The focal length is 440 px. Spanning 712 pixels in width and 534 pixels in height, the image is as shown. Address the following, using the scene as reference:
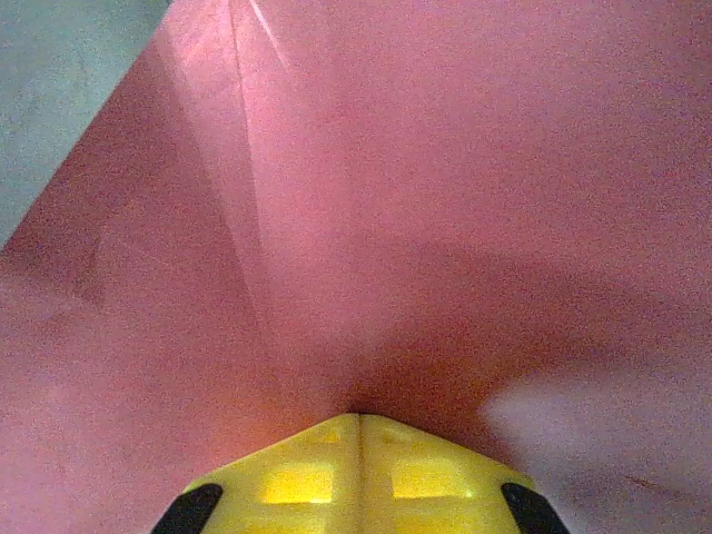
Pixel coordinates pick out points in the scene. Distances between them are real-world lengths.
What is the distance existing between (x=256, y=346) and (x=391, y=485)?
0.047 meters

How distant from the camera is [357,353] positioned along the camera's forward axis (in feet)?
0.279

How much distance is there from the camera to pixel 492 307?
67 millimetres

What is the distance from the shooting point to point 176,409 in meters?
0.115

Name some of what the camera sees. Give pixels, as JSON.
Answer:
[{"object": "lifted crimson paper", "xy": [423, 223]}]

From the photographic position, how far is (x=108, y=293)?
10.7 cm

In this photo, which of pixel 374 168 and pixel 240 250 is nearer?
pixel 374 168

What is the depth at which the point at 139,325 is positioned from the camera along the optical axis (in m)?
0.108

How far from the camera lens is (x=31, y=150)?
4.01 inches

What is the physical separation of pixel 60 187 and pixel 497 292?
0.097m

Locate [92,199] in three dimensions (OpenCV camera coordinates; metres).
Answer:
(-0.058, -0.016, 0.096)

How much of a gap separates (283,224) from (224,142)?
0.055 feet

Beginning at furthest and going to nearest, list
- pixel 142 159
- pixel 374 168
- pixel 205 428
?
pixel 205 428
pixel 142 159
pixel 374 168

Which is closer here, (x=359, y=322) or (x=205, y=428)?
(x=359, y=322)

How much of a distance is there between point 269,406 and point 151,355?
0.108 feet

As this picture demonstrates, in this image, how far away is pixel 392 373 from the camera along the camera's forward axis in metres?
0.084

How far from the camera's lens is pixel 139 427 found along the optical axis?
120 millimetres

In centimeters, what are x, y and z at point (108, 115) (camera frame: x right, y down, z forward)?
(-4.7, -3.0, 8.2)
